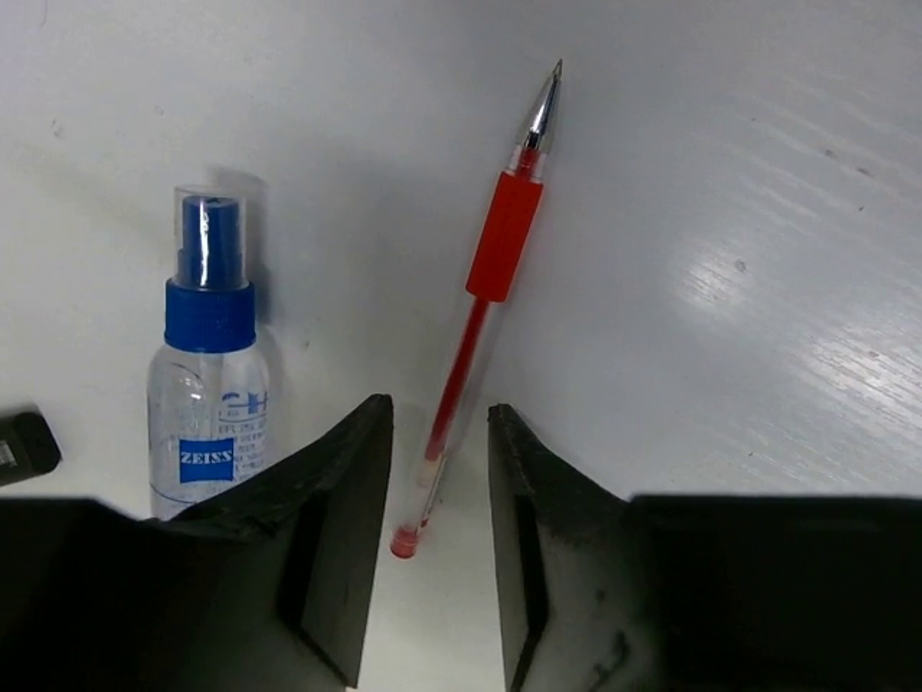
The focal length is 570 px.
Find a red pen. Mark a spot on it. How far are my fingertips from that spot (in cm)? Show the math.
Where the fingertips would meet: pixel (438, 414), depth ~ 14.9 cm
Red pen: pixel (516, 195), depth ~ 13.0 cm
Ahead = object depth - fingertip depth = 13.0 - 14.9 = -1.9 cm
Right of the fingertips ~ 1.9 cm
Down from the fingertips ~ -5.3 cm
Straight-line distance = sqrt(ahead**2 + right**2 + down**2) = sqrt((-1.9)**2 + 1.9**2 + (-5.3)**2) = 5.9 cm
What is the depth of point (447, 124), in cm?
13.7
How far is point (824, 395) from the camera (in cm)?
13.0
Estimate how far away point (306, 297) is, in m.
0.160
